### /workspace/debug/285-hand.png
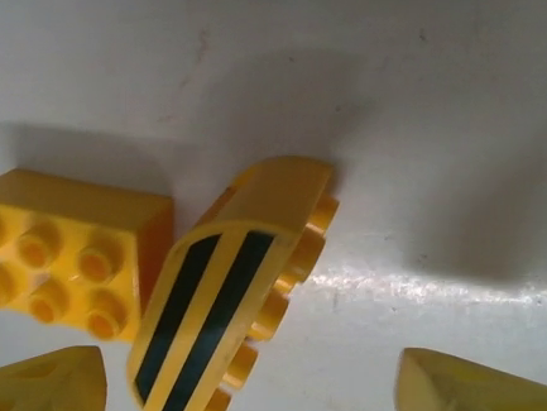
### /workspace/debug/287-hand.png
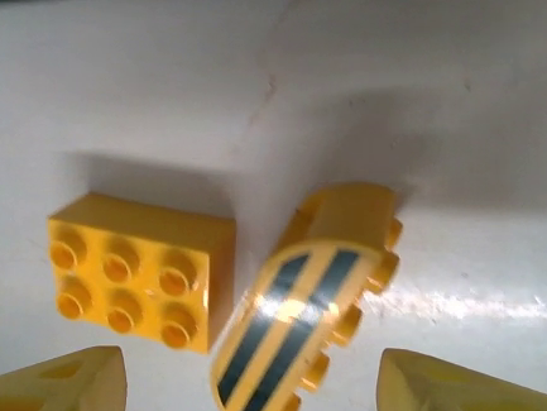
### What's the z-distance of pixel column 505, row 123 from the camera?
About 10.8 centimeters

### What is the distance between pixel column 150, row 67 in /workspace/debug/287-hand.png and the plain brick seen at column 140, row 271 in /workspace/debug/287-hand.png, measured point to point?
About 5.2 centimeters

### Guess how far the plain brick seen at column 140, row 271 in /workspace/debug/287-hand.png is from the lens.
About 12.7 centimeters

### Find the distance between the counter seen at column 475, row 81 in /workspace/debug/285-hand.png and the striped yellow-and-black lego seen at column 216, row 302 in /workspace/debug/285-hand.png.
About 6.2 centimeters

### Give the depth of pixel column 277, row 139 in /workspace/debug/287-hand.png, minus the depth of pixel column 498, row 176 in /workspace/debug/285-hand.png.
2.4 centimeters

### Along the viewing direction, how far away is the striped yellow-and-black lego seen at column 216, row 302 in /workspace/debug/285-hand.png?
About 9.0 centimeters

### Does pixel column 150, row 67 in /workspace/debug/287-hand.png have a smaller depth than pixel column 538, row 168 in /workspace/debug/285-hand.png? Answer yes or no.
No

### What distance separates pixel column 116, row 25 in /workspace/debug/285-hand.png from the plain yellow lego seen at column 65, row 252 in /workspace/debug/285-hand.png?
About 5.2 centimeters

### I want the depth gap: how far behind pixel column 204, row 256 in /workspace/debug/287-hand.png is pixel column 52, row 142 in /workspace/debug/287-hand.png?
About 2.3 centimeters

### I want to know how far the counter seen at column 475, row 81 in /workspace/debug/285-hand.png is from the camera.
About 9.2 centimeters

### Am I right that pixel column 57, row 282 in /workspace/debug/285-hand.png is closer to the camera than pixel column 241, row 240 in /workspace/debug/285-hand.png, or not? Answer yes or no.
No

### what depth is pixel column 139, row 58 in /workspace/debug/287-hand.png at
About 12.5 centimeters

